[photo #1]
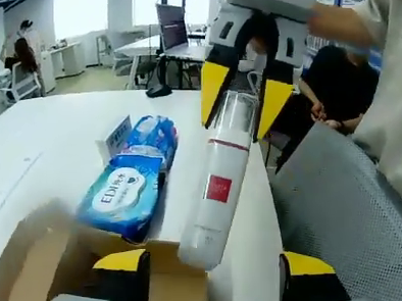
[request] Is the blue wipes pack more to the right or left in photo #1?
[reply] Left
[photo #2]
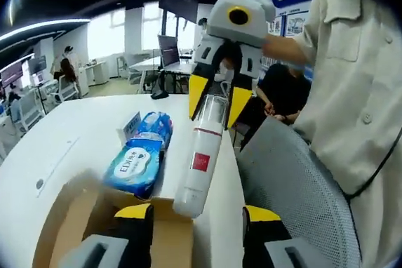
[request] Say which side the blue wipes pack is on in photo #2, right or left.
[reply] Left
